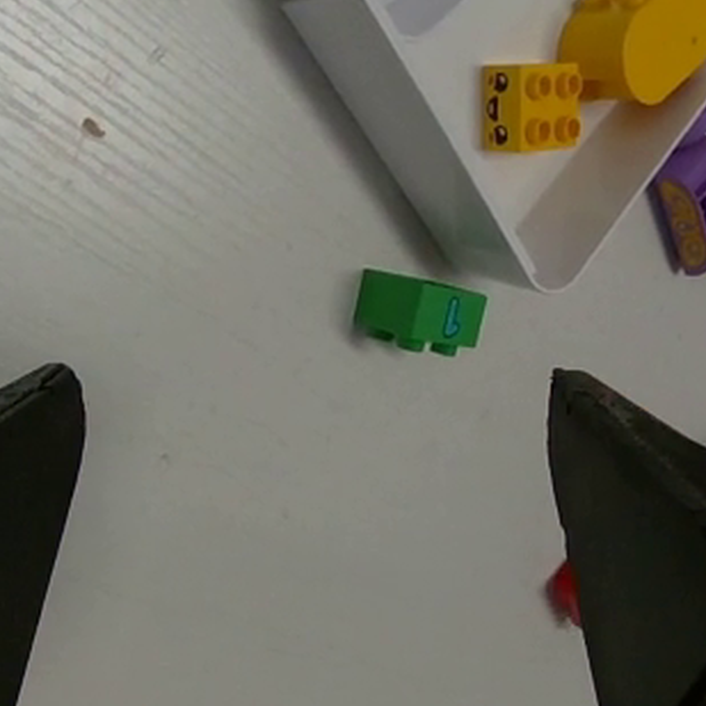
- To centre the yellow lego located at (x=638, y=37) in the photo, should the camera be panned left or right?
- Right
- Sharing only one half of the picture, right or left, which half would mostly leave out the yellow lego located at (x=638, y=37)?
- Left
